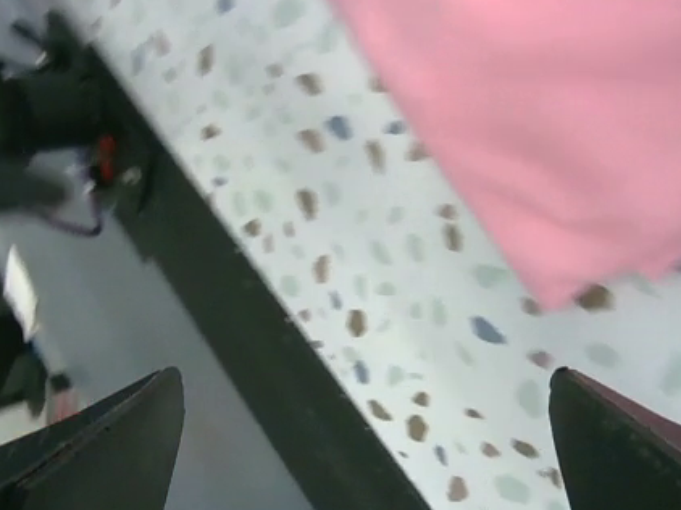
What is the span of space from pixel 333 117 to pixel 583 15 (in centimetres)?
15.9

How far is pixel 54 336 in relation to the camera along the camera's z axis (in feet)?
2.89

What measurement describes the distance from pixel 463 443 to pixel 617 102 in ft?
0.63

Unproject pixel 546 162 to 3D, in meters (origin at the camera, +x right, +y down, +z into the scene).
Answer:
(0.077, -0.035, 0.238)

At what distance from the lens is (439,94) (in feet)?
0.86

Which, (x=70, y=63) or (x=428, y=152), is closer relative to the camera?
(x=428, y=152)

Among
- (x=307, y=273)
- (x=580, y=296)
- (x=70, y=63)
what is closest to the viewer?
(x=580, y=296)

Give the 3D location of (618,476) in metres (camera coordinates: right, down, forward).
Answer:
(0.047, 0.038, 0.102)

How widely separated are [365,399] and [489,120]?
201 millimetres

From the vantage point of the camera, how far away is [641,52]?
20.5 centimetres

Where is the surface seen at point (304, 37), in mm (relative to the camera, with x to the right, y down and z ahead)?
(-19, -116, 352)

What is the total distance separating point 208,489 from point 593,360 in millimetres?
448

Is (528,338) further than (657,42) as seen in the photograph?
Yes

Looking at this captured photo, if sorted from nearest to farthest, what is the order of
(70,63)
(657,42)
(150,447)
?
(150,447)
(657,42)
(70,63)

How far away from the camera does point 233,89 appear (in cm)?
41.6

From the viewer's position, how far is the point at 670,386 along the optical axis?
235 millimetres

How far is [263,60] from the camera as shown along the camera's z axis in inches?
15.12

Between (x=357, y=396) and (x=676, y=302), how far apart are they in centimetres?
21.4

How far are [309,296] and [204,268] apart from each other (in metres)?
0.13

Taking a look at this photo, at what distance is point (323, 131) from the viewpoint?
0.36m

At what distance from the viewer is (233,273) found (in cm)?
46.9

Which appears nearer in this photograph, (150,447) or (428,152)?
(150,447)

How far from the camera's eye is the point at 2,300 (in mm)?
1625
